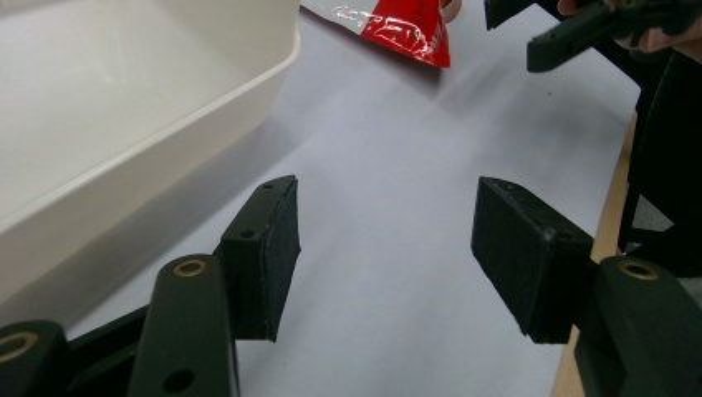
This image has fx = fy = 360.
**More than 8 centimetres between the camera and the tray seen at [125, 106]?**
yes

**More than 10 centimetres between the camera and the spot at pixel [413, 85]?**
yes

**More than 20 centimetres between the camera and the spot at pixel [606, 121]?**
yes

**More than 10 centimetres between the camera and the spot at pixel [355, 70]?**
yes

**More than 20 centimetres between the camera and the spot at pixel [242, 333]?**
no

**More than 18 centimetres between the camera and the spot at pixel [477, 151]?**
yes

